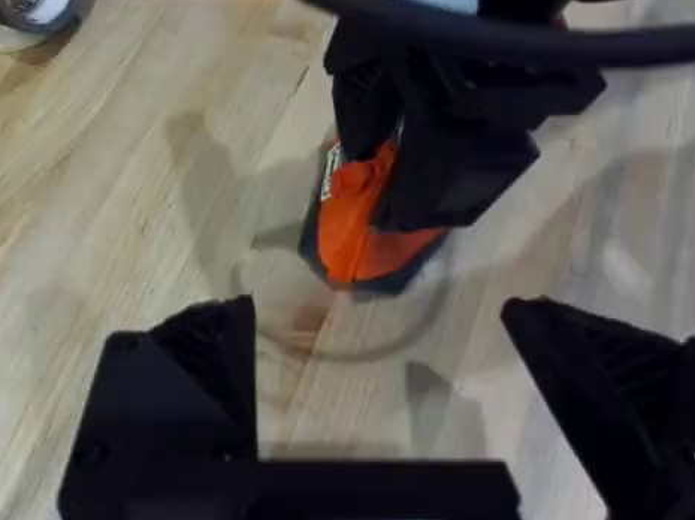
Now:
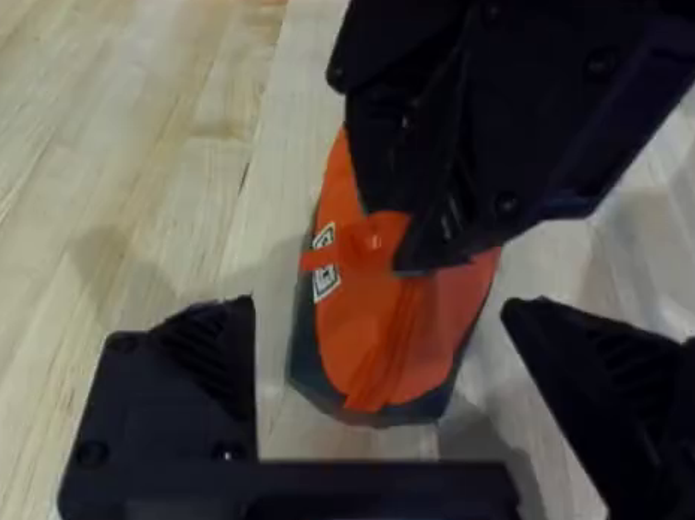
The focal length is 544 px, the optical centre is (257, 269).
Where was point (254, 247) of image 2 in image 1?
[294, 140]
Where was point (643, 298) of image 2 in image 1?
[595, 237]
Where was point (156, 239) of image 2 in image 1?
[221, 121]
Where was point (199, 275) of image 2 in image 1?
[246, 158]
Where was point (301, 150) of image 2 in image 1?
hidden
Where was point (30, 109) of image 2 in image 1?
out of view
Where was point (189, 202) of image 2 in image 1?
[253, 94]
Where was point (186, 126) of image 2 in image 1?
[266, 24]
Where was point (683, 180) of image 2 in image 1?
out of view
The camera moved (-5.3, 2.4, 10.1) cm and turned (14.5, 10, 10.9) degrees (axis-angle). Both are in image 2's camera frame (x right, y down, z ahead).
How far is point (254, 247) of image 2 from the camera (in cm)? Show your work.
In image 1: (294, 140)
Lens distortion: small
With the camera's turn undone = (294, 140) rotated by (-14.5, -10, -10.9) degrees = (187, 284)
Parallax in x = 187 - 254 = -67 px
Pixels from centre = 187 - 257 = -70 px
Depth = (focal length × move right - pixels from centre × move ahead) / parallax = (544 × (-5.3) - (-70) × 10.1) / (-67) = (-2883.2 - (-707)) / (-67) = -2176.2 / (-67) = 32.5 cm
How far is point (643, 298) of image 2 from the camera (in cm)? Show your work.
In image 1: (595, 237)
Lens distortion: small
With the camera's turn undone = (595, 237) rotated by (-14.5, -10, -10.9) degrees = (478, 322)
Parallax in x = 478 - 643 = -165 px
Pixels from centre = 478 - 257 = 221 px
Depth = (focal length × move right - pixels from centre × move ahead) / parallax = (544 × (-5.3) - 221 × 10.1) / (-165) = (-2883.2 - 2232.1) / (-165) = -5115.3 / (-165) = 31.0 cm
